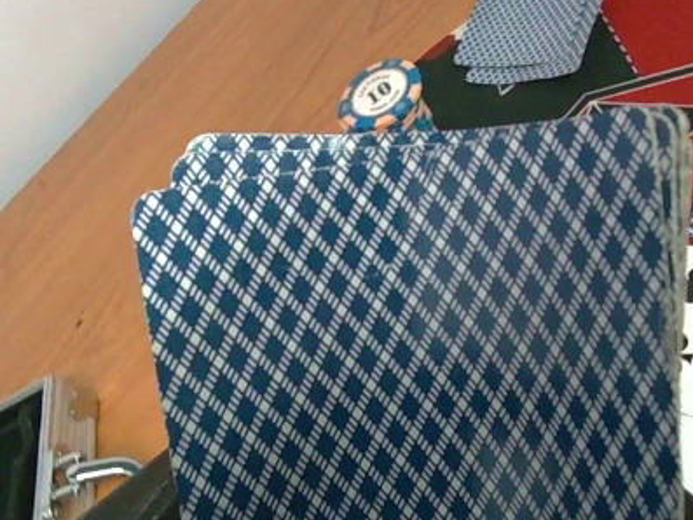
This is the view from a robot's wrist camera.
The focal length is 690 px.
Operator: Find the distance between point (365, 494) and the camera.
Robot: Around 71 mm.
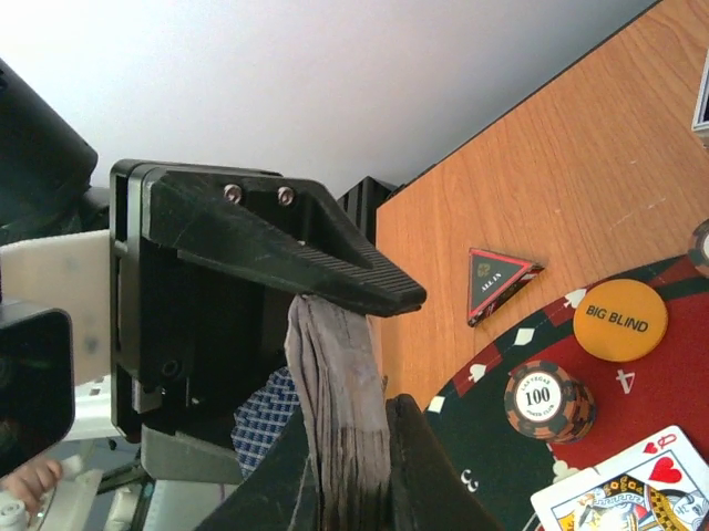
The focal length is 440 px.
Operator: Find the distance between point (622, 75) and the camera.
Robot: Around 319 mm.
